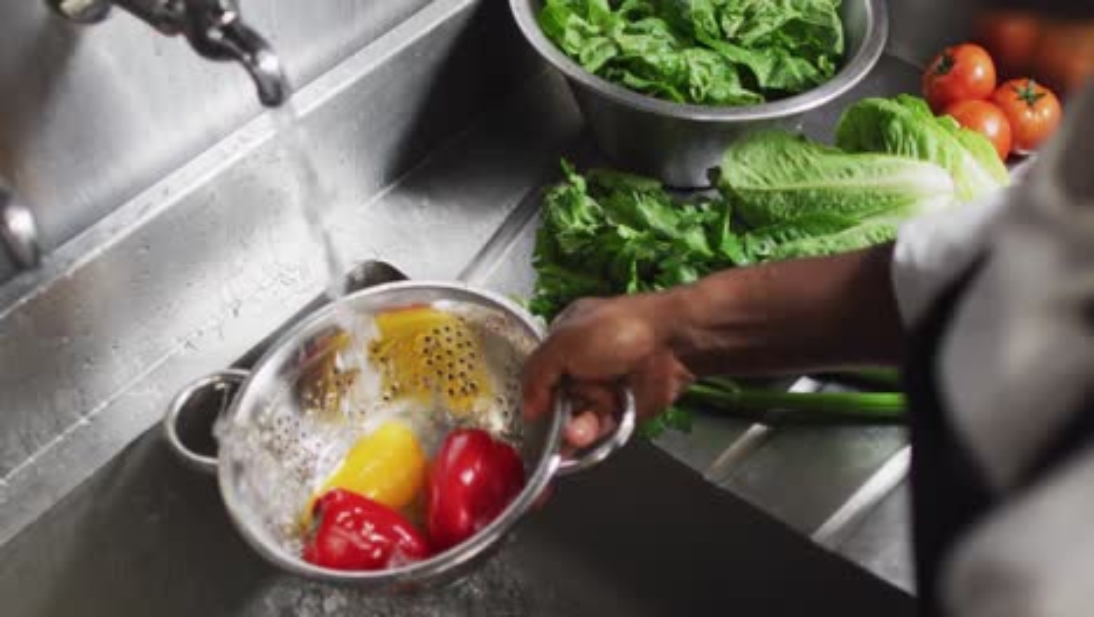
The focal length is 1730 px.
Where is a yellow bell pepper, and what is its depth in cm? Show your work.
Position in the image: (379, 468)
Edge pixels: (305, 512), (419, 449)
Apparent size = sqrt((419 - 305)^2 + (512 - 449)^2) = 130 px
Actual size ≈ 9.1 cm
Depth = focal length * actual size / apparent size = 1730 * 9.1 / 130 = 121.1 cm
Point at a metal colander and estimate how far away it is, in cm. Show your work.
Position in the image: (363, 391)
Edge pixels: (190, 461), (629, 396)
Apparent size = sqrt((629 - 190)^2 + (461 - 396)^2) = 444 px
Actual size ≈ 30.7 cm
Depth = focal length * actual size / apparent size = 1730 * 30.7 / 444 = 119.6 cm
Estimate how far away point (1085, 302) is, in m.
0.717
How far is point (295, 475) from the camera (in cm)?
117.5
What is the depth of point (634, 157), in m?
1.384
